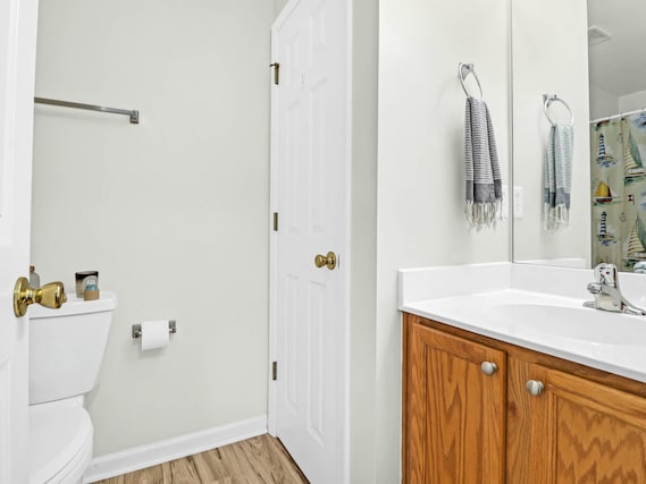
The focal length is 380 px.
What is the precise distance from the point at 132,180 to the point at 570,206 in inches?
67.7

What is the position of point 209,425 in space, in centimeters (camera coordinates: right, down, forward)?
(-54, 87, 183)

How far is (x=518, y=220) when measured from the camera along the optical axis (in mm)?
1473

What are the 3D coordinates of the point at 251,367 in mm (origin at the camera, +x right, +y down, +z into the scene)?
(-358, 631, 1925)

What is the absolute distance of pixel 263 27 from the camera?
6.33 feet

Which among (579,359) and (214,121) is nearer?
(579,359)

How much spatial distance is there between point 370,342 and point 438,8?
1.13 metres

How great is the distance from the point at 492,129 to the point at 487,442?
976 mm

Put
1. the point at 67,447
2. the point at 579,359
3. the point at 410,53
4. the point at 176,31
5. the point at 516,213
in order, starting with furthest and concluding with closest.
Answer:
the point at 176,31, the point at 516,213, the point at 410,53, the point at 67,447, the point at 579,359

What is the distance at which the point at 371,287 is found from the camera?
1179 mm

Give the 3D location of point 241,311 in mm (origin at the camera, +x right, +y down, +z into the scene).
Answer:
(-402, 340, 1890)

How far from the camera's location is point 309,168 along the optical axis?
5.17 feet

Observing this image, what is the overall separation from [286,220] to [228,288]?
1.45ft

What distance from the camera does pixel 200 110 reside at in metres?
1.78

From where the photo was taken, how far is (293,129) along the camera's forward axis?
171 cm

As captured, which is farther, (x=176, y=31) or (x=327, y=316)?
(x=176, y=31)

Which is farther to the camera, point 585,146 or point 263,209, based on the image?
point 263,209

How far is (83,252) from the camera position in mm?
1559

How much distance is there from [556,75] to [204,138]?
1.46 metres

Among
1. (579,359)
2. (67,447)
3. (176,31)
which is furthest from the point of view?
(176,31)

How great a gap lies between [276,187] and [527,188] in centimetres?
110

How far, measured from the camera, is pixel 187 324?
1.77 m

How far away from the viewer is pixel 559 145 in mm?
1378
